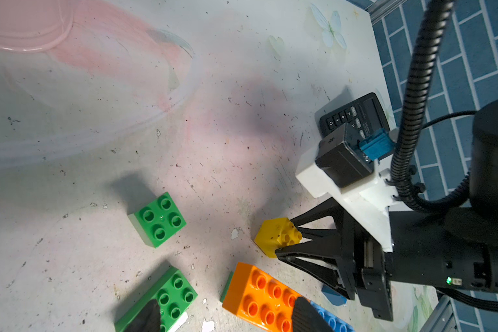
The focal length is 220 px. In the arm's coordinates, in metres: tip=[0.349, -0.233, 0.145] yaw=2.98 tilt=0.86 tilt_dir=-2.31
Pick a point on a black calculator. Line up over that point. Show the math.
Black calculator: pixel (362, 113)
Spot straight below the gripper: (150, 262)
Offset right in the picture: about 0.359 m
Offset up in the picture: about 0.226 m
Picture right, in the arm's axes = (cos(yaw), sin(yaw)) = (cos(2.98), sin(2.98)) = (-0.987, 0.161)
Picture up, in the arm's axes = (-sin(yaw), cos(yaw)) = (-0.161, -0.987)
Move = offset right * picture right + offset up * picture up = 0.359 * (-0.987, 0.161) + 0.226 * (-0.161, -0.987) = (-0.391, -0.165) m
Target = tip + move = (0.349, -0.233) + (-0.391, -0.165) = (-0.042, -0.398) m
Distance to move = sqrt((-0.391)^2 + (-0.165)^2) = 0.424 m
Lined up to begin with (within 0.02 m)? 0.424 >= 0.02, so no
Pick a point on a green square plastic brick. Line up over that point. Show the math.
Green square plastic brick: pixel (159, 221)
Spot straight below the gripper: (150, 262)
Offset right in the picture: about -0.006 m (measured in the arm's xy plane; from this camera angle, the point appears right of the landing spot)
Offset up in the picture: about 0.035 m
Picture right, in the arm's axes = (cos(yaw), sin(yaw)) = (cos(2.98), sin(2.98)) = (-0.987, 0.161)
Picture up, in the arm's axes = (-sin(yaw), cos(yaw)) = (-0.161, -0.987)
Move = offset right * picture right + offset up * picture up = -0.006 * (-0.987, 0.161) + 0.035 * (-0.161, -0.987) = (0.000, -0.036) m
Target = tip + move = (0.349, -0.233) + (0.000, -0.036) = (0.349, -0.269) m
Distance to move = sqrt(0.000^2 + (-0.036)^2) = 0.036 m
Lined up to begin with (within 0.02 m)? 0.036 >= 0.02, so no
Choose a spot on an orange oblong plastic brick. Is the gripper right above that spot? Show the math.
Orange oblong plastic brick: pixel (258, 299)
Spot straight below the gripper: (150, 262)
Offset right in the picture: about 0.049 m
Offset up in the picture: about -0.015 m
Picture right, in the arm's axes = (cos(yaw), sin(yaw)) = (cos(2.98), sin(2.98)) = (-0.987, 0.161)
Picture up, in the arm's axes = (-sin(yaw), cos(yaw)) = (-0.161, -0.987)
Move = offset right * picture right + offset up * picture up = 0.049 * (-0.987, 0.161) + (-0.015) * (-0.161, -0.987) = (-0.046, 0.023) m
Target = tip + move = (0.349, -0.233) + (-0.046, 0.023) = (0.303, -0.210) m
Distance to move = sqrt((-0.046)^2 + 0.023^2) = 0.051 m
Lined up (within 0.02 m)? 0.051 >= 0.02, so no
